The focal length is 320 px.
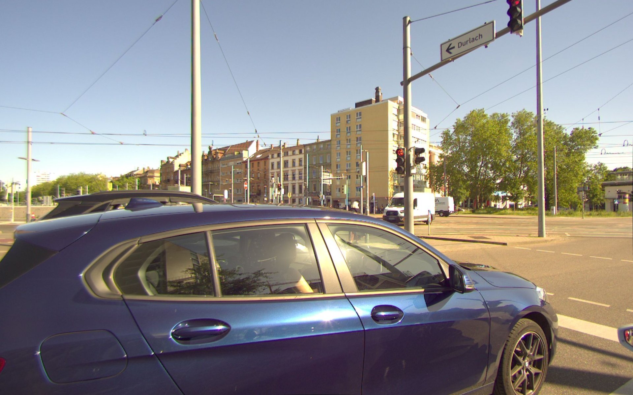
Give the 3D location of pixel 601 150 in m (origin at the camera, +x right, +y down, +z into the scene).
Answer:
(21.44, -3.62, 24.62)

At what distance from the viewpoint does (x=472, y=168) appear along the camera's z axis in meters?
66.8

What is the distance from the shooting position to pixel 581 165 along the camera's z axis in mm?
63248

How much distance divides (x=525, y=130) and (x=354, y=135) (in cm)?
3359

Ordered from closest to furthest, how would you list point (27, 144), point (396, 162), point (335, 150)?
point (396, 162)
point (27, 144)
point (335, 150)

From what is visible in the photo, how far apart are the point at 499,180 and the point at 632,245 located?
57273mm

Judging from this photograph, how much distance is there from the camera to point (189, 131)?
8412 millimetres

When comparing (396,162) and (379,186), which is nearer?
(396,162)

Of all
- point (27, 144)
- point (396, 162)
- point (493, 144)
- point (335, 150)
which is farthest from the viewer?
point (335, 150)

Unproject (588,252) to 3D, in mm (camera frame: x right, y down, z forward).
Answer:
(8252, 1549, 9917)

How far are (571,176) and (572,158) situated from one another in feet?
10.8

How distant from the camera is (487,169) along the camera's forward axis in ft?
242

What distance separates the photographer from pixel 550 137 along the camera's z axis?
63.6 m

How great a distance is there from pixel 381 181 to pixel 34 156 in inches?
2200

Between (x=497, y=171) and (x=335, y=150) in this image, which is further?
(x=335, y=150)

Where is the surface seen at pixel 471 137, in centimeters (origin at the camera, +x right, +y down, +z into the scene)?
(2881, -1135, 6137)

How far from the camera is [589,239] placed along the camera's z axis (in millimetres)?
13260

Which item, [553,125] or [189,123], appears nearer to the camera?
[189,123]

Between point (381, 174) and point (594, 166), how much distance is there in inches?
1643

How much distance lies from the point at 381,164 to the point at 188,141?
62.6 metres

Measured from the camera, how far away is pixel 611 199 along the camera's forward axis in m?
68.3

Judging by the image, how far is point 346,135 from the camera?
2953 inches

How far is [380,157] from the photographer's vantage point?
226ft
